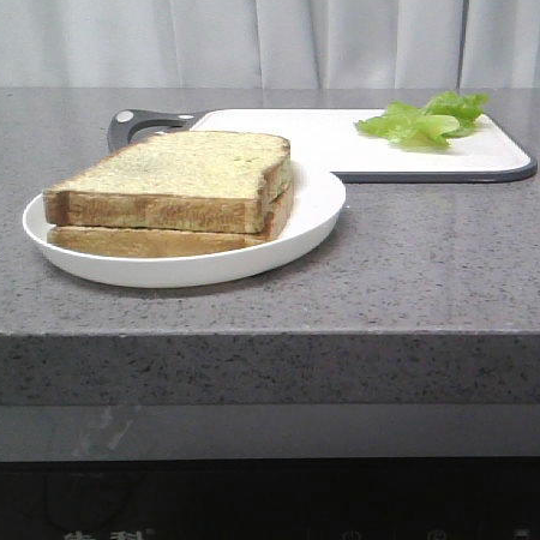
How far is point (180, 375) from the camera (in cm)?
26.7
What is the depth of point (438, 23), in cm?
80.4
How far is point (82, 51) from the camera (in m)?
0.84
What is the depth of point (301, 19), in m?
0.81
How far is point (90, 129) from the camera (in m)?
0.89
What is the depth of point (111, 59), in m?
0.84
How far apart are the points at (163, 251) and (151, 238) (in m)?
0.009
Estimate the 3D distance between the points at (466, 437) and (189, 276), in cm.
16.3
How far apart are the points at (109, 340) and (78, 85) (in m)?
0.72
